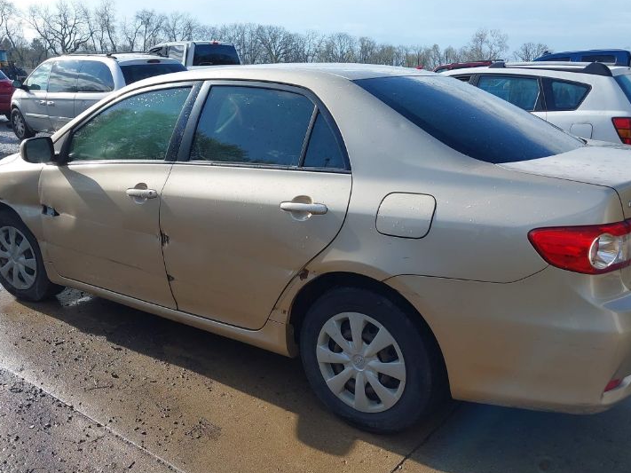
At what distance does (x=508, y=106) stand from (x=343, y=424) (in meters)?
1.98

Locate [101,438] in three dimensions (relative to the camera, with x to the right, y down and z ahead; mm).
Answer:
(-1010, 956, 3134)

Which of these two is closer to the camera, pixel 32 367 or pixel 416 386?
pixel 416 386

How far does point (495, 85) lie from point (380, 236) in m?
5.71

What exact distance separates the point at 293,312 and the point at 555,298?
129 centimetres

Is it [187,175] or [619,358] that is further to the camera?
[187,175]

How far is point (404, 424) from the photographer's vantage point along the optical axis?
297cm

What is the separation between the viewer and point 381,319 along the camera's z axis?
2890mm

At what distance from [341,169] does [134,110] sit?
1651mm

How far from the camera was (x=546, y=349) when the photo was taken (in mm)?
2511

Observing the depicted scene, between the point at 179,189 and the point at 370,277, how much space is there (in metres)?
1.28

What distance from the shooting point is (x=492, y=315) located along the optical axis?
2.59 m

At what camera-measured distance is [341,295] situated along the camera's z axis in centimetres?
300

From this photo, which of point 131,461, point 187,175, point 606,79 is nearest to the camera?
point 131,461

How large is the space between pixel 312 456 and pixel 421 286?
3.09ft

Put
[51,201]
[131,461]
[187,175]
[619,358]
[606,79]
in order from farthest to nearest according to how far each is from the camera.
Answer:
[606,79] → [51,201] → [187,175] → [131,461] → [619,358]

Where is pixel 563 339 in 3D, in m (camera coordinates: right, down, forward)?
(0.93, 0.39, 2.47)

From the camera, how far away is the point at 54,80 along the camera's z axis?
41.0ft

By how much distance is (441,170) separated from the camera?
2793 mm

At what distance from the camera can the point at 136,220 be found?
3758 mm

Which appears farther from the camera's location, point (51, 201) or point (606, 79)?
point (606, 79)

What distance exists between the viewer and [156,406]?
11.2 ft

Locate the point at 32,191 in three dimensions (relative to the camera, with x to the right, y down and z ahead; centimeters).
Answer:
(-187, -30, 444)
